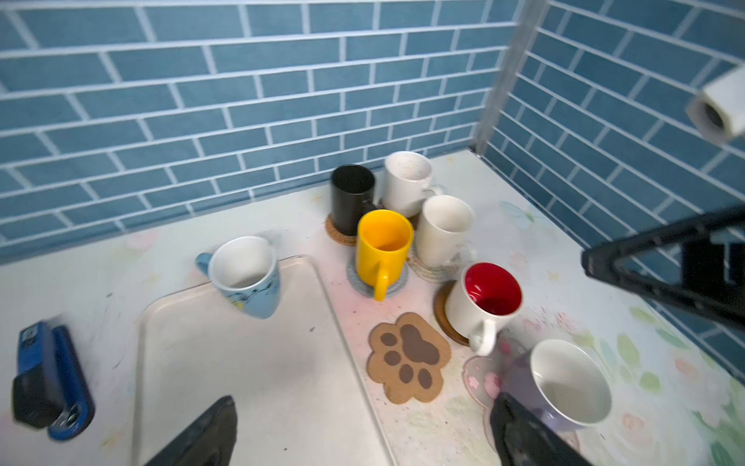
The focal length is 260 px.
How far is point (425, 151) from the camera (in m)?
0.736
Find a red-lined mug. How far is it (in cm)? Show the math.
Location: (485, 319)
Edges: (460, 334), (505, 269)
Apparent span = √((505 − 460)² + (334 − 269)²) = 79 px
Actual span ≈ 11.0 cm
Distance = focal length × actual span / apparent span = 260 × 11.0 / 79 = 36.2 cm
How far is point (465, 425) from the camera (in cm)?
34.1
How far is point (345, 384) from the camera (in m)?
0.357
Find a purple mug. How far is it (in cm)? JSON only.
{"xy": [555, 379], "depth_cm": 36.0}
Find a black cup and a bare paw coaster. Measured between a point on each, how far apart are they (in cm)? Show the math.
Black cup: pixel (353, 180), depth ≈ 50.2 cm
Bare paw coaster: pixel (409, 356), depth ≈ 38.2 cm
Difference across the image ≈ 28.5 cm
Depth difference = 50.2 − 38.2 = 12.0 cm
Distance = √(difference across the image² + depth difference²) = √(28.5² + 12.0²) = 30.9 cm
